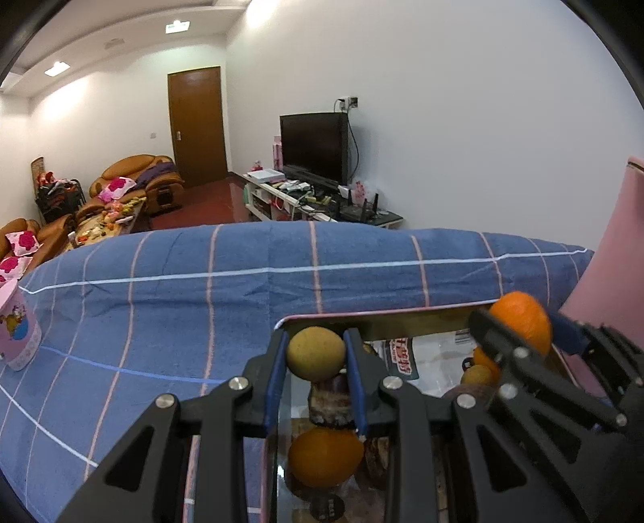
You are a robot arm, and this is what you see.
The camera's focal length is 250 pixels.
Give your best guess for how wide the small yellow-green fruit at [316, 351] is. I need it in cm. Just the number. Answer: 2.6
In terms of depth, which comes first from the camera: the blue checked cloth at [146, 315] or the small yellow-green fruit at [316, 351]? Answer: small yellow-green fruit
